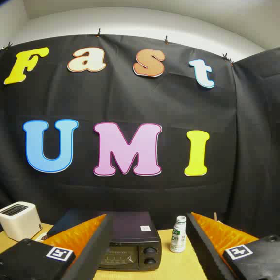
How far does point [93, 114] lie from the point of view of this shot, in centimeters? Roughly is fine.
about 88 cm
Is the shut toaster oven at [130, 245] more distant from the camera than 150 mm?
yep
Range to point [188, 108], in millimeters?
about 1005 mm
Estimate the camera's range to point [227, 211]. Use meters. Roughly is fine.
about 0.95 m
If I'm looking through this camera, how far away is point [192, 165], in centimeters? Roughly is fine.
about 93 cm
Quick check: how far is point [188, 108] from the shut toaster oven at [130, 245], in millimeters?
about 939 mm
